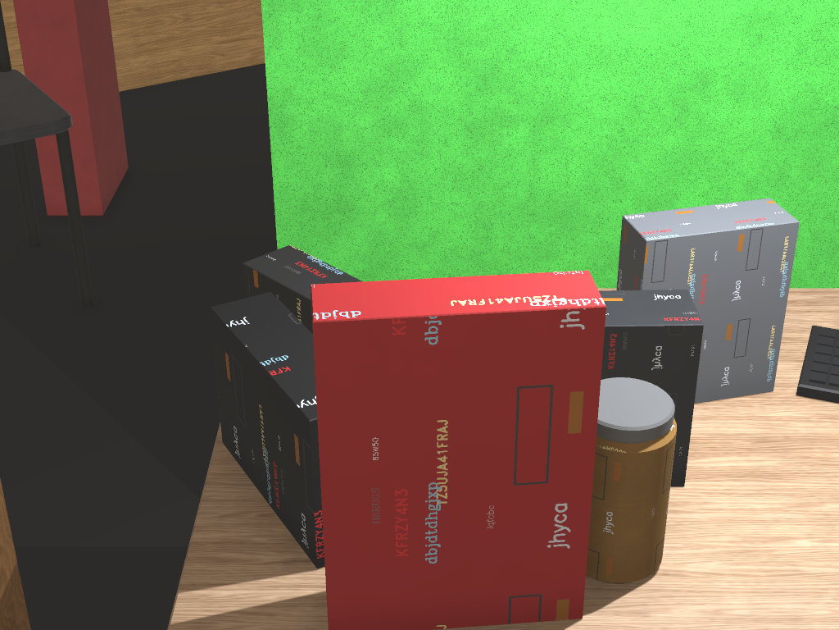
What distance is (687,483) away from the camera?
3.774ft

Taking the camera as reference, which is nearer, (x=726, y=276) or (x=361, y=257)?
(x=726, y=276)

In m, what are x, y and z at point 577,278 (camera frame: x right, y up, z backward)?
(0.111, 0.026, -0.897)

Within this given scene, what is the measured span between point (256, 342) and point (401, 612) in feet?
0.858

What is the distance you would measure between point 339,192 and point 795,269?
2.141 ft

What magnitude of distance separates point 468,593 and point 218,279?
2.188m

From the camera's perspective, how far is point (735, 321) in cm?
122.8

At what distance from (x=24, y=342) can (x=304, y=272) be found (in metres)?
1.645

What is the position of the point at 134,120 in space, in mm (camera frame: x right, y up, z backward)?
(-898, 611, -4023)

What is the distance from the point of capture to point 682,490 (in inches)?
44.91

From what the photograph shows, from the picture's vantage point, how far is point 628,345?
1072 millimetres

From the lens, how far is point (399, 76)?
65.85 inches

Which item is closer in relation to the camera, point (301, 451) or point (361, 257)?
point (301, 451)

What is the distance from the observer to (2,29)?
9.721 ft

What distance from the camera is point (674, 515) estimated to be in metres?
1.110

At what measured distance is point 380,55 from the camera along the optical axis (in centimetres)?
165.9

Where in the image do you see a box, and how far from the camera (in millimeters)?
[721,283], 1202 millimeters

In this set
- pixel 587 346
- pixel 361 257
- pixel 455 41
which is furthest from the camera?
pixel 361 257
